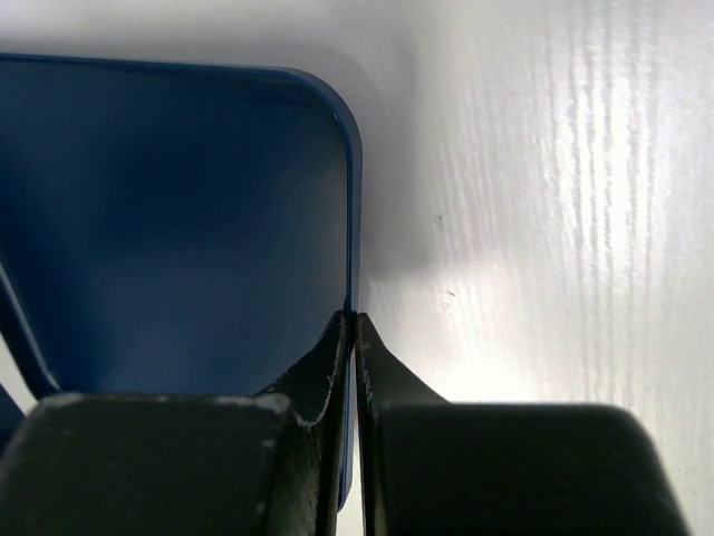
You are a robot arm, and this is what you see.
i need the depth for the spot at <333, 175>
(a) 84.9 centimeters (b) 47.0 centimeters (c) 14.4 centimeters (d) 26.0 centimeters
(c) 14.4 centimeters
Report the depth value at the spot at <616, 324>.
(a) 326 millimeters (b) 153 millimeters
(b) 153 millimeters
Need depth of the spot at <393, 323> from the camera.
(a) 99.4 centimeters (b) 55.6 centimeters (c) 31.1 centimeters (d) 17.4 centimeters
(d) 17.4 centimeters
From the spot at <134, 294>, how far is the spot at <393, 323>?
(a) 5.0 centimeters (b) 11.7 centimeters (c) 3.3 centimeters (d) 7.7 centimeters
(b) 11.7 centimeters
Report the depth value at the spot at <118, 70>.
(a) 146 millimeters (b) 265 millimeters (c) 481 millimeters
(a) 146 millimeters
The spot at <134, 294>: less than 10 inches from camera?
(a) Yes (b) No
(a) Yes
